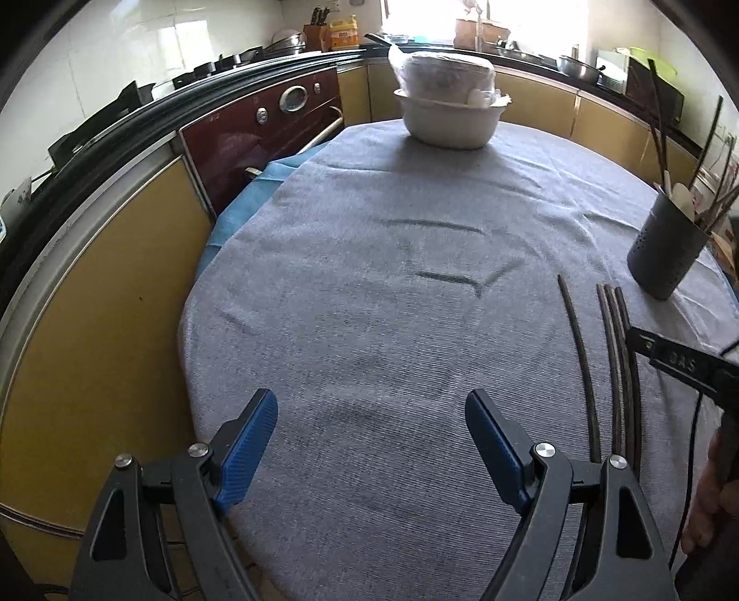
Query: Taking depth into account, what's the distance between the spot at pixel x=269, y=109 and the white bowl at x=445, y=123? Give it in cm. Digits only.
Result: 28.3
Query: How far apart are the spot at pixel x=431, y=311 and the spot at pixel x=251, y=521 in real space, point to point? Give it in cm. Digits only.
Result: 18.2
Query: Need depth of the white bowl at x=445, y=123 from the camera. Give it in cm. Digits only.
Result: 32.8
